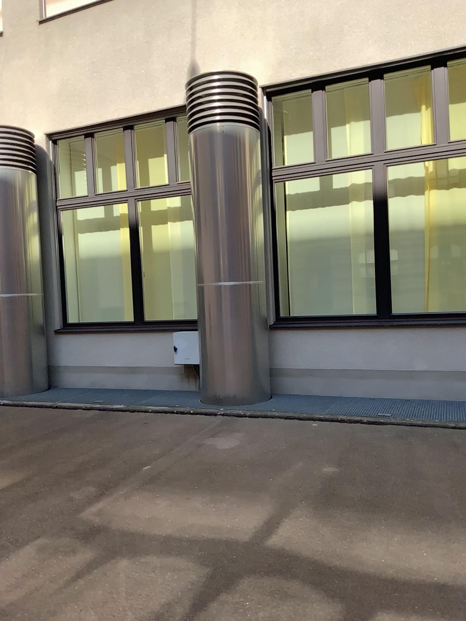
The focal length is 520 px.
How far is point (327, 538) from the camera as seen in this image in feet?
8.81

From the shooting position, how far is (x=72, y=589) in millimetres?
2354

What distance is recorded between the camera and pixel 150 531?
2.87 meters

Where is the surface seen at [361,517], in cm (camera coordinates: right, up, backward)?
(72, -117, -291)

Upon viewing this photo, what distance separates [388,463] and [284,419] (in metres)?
1.39

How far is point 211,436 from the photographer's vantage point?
14.8 ft

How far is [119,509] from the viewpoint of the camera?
3.16 m

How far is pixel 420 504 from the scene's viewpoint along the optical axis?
302 cm

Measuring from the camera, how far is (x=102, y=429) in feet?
16.1

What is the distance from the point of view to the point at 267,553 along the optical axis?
8.45ft

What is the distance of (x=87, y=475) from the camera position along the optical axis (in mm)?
3758

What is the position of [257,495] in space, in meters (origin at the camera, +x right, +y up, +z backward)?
(0.15, -1.18, -3.27)

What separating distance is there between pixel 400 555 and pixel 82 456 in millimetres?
2634

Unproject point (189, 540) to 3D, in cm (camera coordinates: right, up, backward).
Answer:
(-24, -123, -274)
